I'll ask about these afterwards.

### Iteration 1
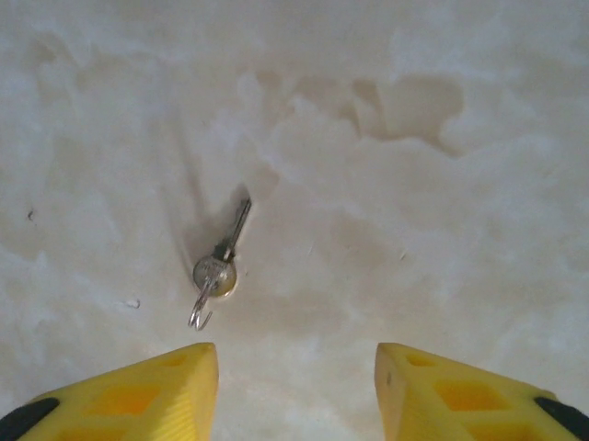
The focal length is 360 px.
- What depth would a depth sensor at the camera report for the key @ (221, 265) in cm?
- about 13.8cm
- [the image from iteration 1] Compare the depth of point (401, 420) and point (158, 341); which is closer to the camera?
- point (401, 420)

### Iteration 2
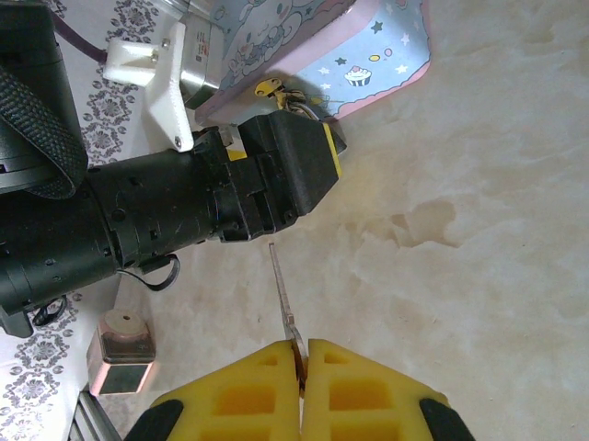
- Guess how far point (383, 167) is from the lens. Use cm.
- about 23.6cm
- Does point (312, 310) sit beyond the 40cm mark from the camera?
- no
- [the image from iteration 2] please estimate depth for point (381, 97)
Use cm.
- about 24.9cm

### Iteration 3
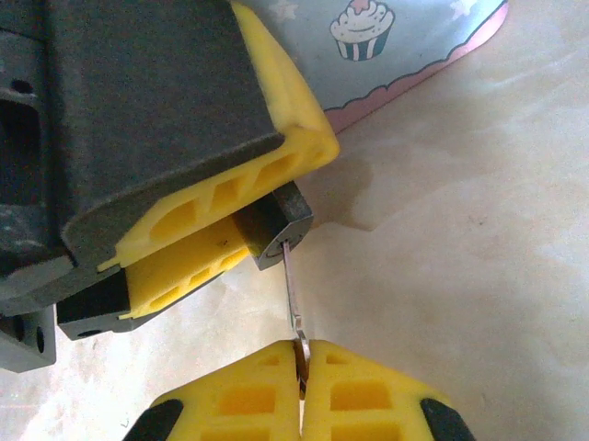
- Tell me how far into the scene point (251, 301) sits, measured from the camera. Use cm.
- about 13.1cm
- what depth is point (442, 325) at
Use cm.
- about 8.7cm

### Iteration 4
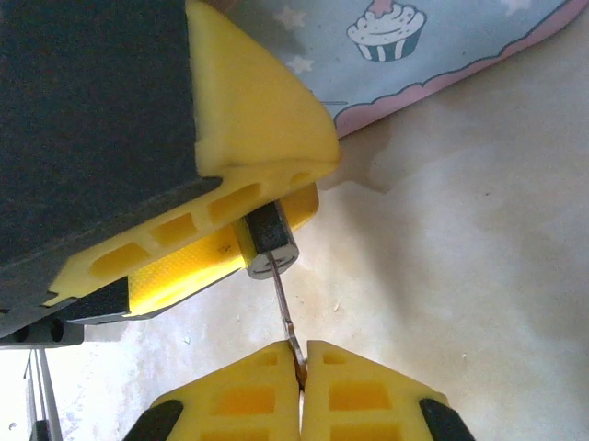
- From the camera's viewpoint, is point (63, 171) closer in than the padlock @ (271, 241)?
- yes

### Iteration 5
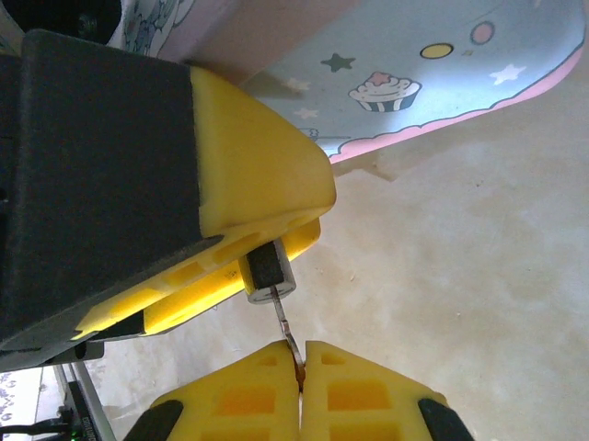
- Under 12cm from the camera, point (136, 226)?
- yes
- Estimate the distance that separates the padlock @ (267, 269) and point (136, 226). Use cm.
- about 3.4cm

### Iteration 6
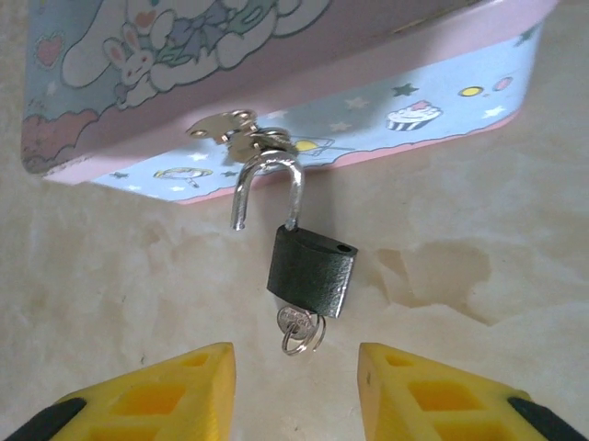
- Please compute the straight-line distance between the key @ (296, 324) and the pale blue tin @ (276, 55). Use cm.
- about 10.8cm
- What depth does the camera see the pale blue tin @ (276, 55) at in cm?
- about 8.6cm
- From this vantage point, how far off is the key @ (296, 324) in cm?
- about 15.6cm
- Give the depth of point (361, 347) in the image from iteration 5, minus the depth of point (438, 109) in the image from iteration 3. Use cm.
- 2.7cm
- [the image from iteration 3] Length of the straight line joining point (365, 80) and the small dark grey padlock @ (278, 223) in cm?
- about 5.4cm
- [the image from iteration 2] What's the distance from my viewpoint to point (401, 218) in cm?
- about 21.7cm
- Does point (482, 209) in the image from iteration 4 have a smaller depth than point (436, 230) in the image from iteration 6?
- yes
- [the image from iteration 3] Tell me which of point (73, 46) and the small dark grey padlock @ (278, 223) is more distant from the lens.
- the small dark grey padlock @ (278, 223)
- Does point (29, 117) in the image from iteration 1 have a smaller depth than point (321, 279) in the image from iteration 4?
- no
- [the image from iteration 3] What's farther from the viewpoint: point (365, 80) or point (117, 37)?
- point (365, 80)
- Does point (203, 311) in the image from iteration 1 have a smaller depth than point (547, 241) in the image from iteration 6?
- no
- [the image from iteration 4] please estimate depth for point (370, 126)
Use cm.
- about 12.2cm
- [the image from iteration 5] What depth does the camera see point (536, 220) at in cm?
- about 9.7cm
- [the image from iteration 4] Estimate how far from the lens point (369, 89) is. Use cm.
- about 10.0cm
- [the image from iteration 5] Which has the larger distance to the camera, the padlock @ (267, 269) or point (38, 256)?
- the padlock @ (267, 269)
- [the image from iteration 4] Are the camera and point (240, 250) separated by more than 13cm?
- no
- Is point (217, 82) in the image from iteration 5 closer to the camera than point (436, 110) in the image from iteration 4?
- yes
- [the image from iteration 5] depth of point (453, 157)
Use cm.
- about 11.5cm
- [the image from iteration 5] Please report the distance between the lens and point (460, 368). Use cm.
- about 10.8cm
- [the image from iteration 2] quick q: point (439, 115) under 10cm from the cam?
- no
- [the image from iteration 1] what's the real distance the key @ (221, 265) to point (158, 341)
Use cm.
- about 4.0cm
